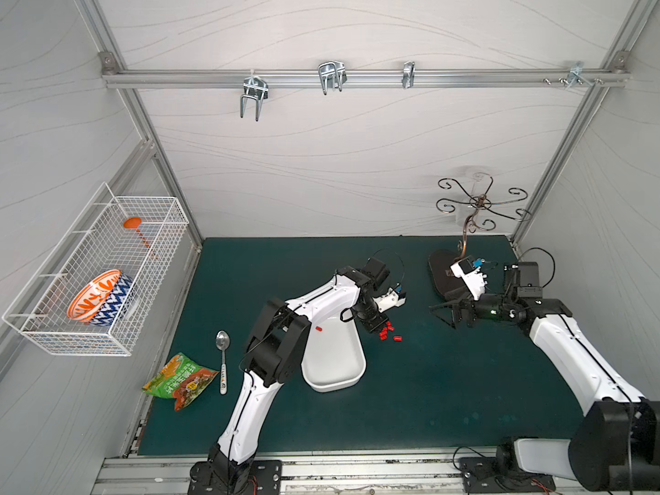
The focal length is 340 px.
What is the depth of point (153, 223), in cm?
82.2
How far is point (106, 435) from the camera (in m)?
0.781
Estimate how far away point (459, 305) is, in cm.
72.2
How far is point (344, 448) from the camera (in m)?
0.804
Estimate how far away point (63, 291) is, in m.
0.632
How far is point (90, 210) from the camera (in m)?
0.741
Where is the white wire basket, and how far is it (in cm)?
(95, 294), 66.0 cm
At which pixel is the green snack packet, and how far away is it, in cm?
(182, 380), 85.8 cm
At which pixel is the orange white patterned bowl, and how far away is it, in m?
(100, 303), 0.584 m
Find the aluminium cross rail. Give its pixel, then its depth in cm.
(112, 77), 77.9 cm
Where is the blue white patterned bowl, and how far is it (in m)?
(116, 307), 0.596 m
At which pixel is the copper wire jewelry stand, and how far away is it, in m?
(481, 206), 0.881 m
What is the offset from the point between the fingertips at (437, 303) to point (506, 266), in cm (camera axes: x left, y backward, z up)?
-10.8, 12.4, 8.8
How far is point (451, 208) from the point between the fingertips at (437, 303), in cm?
24.1
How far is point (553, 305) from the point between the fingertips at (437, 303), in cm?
26.2
